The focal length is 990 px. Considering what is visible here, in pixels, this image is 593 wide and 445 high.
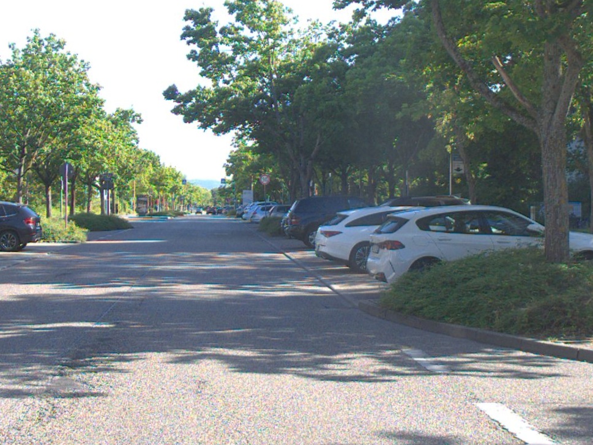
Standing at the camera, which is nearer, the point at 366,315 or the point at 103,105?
the point at 366,315

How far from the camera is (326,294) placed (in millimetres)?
17964

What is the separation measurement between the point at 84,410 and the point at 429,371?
3.56 m

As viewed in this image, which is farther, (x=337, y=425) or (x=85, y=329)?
(x=85, y=329)

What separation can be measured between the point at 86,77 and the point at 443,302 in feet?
170

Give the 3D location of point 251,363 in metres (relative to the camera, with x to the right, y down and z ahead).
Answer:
(-0.45, 1.34, 9.84)

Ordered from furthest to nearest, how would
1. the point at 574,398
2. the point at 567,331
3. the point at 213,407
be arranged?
1. the point at 567,331
2. the point at 574,398
3. the point at 213,407

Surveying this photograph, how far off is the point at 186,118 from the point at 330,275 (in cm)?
2764

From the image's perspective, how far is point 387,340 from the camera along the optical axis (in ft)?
38.9

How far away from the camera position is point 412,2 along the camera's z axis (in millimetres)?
15189

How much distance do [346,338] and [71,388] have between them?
4254mm

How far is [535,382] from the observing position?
9.11m

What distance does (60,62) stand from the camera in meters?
59.6

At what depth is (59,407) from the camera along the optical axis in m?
7.52

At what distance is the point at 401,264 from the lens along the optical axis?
1628cm

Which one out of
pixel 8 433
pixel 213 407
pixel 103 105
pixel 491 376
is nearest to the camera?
pixel 8 433

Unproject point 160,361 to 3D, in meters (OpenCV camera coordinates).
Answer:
(-1.35, 1.31, 9.73)

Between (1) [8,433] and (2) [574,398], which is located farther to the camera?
(2) [574,398]

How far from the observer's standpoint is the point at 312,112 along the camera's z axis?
163 ft

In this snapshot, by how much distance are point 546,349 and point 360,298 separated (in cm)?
623

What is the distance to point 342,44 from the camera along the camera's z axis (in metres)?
54.0

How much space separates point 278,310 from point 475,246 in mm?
3654

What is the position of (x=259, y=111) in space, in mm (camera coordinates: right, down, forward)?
(-1976, -5612, 52482)
